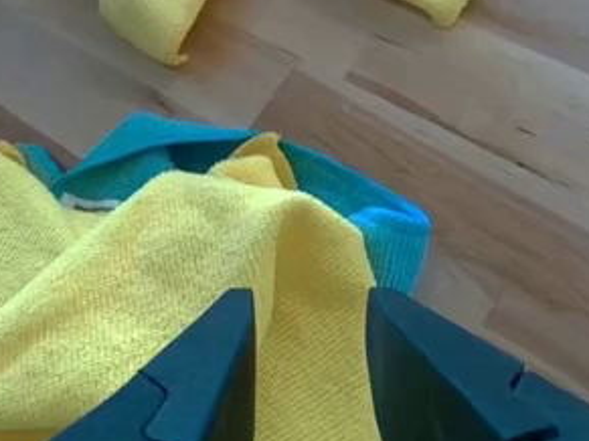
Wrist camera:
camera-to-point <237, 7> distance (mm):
295
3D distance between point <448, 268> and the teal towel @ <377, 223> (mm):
35
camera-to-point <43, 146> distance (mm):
290
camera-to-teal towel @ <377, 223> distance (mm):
228
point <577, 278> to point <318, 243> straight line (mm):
97
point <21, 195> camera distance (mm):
232
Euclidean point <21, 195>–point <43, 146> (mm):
65
